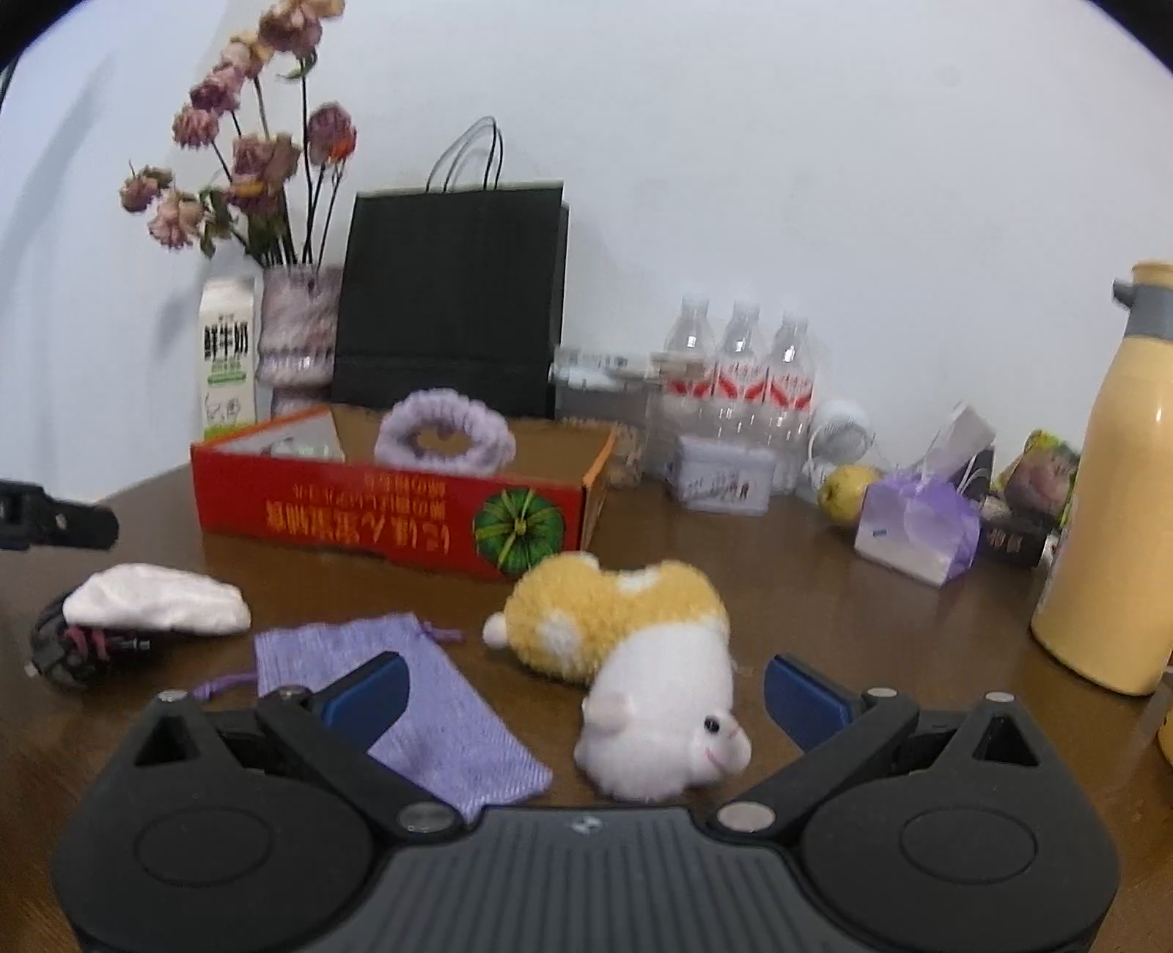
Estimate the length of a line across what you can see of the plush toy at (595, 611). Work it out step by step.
Physical span ≈ 10.6 cm
Endpoints: (488, 644), (707, 578)
Span in the image = √((707 − 488)² + (644 − 578)²) = 229 px
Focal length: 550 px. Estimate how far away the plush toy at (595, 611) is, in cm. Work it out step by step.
Distance = focal length × physical span ÷ span in the image = 550 × 10.6 ÷ 229 = 25.5 cm
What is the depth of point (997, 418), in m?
0.629
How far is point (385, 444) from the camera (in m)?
0.367
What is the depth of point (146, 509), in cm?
40.8
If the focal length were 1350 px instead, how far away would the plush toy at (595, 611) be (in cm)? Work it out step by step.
Distance = focal length × physical span ÷ span in the image = 1350 × 10.6 ÷ 229 = 62.5 cm
